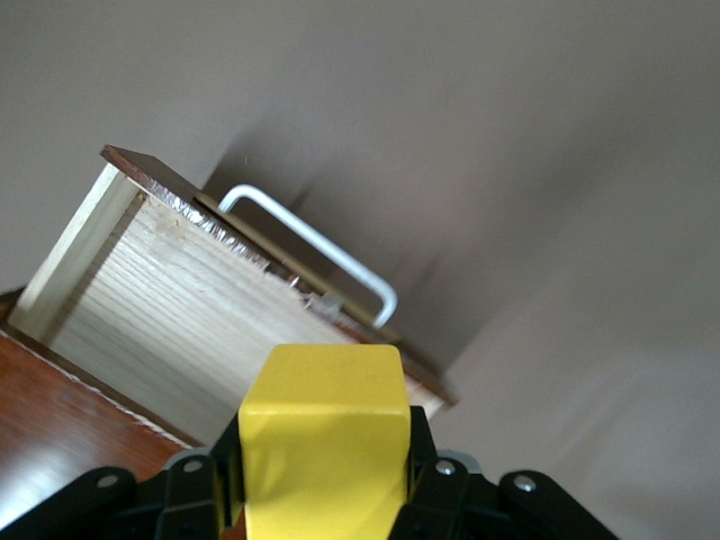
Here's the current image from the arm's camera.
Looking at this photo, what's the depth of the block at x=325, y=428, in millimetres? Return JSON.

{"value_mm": 130}

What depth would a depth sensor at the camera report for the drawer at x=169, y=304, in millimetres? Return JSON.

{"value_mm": 396}

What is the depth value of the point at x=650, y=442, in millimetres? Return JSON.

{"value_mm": 555}

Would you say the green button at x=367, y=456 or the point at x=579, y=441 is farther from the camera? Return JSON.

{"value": null}

